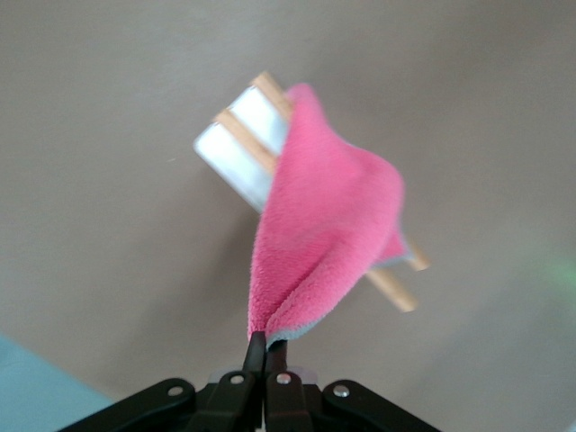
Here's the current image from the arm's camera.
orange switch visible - Nope.
the rods at (396, 292) distance from viewpoint - 0.308 m.
